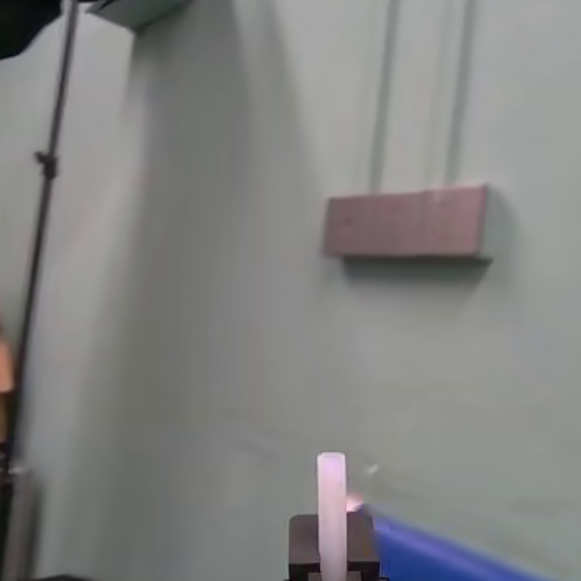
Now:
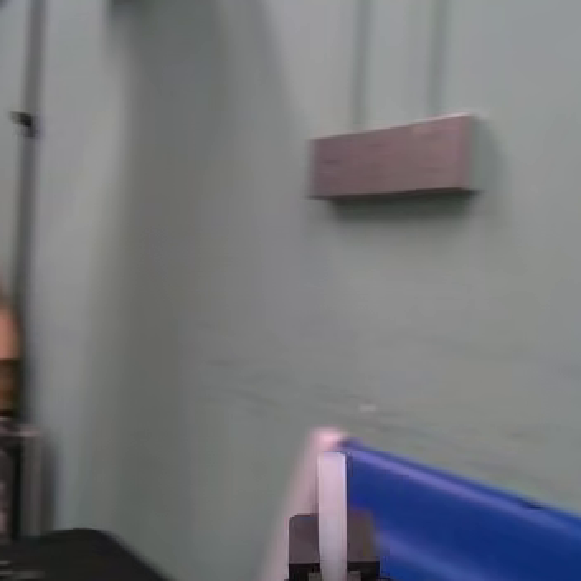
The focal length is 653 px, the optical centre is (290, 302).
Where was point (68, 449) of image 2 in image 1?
[56, 490]
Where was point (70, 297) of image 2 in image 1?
[71, 335]
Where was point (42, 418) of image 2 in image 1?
[33, 455]
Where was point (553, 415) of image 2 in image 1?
[560, 489]
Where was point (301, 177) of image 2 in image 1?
[314, 233]
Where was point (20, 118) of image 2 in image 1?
[40, 157]
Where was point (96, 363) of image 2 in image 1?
[93, 404]
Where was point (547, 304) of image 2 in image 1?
[557, 376]
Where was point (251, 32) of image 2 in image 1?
[273, 90]
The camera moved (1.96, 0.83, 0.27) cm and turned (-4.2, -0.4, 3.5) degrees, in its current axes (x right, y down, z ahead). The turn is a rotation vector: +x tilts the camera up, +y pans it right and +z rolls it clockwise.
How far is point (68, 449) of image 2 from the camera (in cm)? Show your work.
In image 1: (56, 490)
Lens distortion: small
With the camera's turn undone = (56, 490) rotated by (4.2, 0.4, -3.5) degrees = (76, 452)
Parallax in x = 76 - 68 = 8 px, too small to triangulate
Depth: about 166.7 cm
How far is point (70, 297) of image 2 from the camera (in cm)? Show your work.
In image 1: (71, 335)
Lens distortion: small
With the camera's turn undone = (71, 335) rotated by (4.2, 0.4, -3.5) degrees = (77, 300)
Parallax in x = 77 - 70 = 7 px, too small to triangulate
Depth: about 167.0 cm
